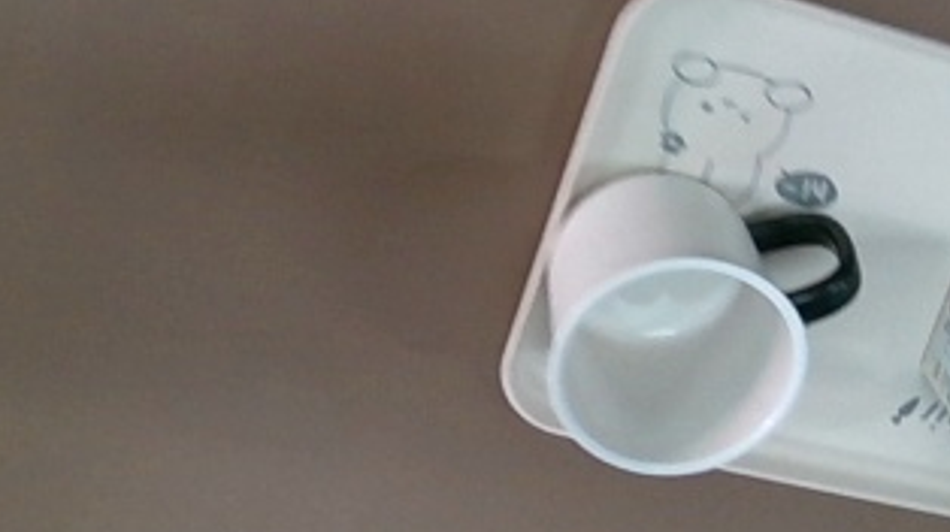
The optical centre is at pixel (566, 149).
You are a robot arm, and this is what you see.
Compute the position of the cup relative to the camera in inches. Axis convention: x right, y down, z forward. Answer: 2.0, 3.5, 20.5
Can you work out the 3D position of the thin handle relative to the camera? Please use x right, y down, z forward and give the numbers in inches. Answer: 3.9, 1.3, 19.5
